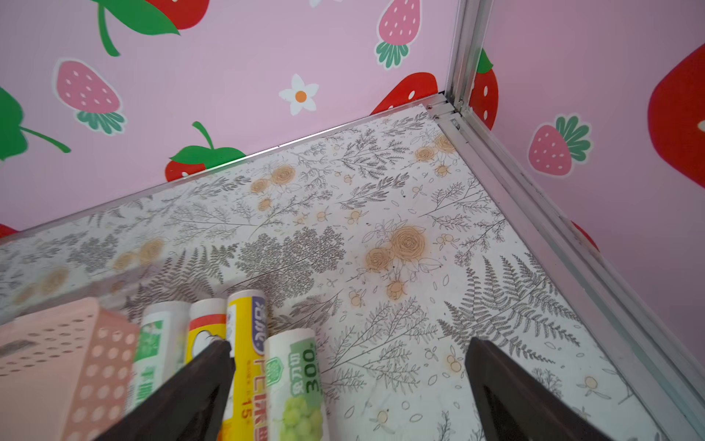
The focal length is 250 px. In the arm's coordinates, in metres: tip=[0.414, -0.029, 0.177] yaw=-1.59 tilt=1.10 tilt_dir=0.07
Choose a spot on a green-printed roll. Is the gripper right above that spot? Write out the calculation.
Green-printed roll: at (295, 374)
Going straight down, the gripper lands at: (378, 388)
Error right in the picture ≈ -0.067 m
Error up in the picture ≈ 0.007 m
Picture right, in the arm's axes = (cos(yaw), sin(yaw)) = (cos(-1.59), sin(-1.59)) = (-0.019, -1.000)
Picture up, in the arm's axes = (-sin(yaw), cos(yaw)) = (1.000, -0.019)
Move = error right × picture right + error up × picture up = -0.067 × (-0.019, -1.000) + 0.007 × (1.000, -0.019) = (0.008, 0.067) m
Goal = tip + move = (0.414, -0.029) + (0.008, 0.067) = (0.422, 0.038) m
Distance to move = √(0.008² + 0.067²) = 0.067 m
Lined up (within 0.02 m)? 0.067 ≥ 0.02, so no
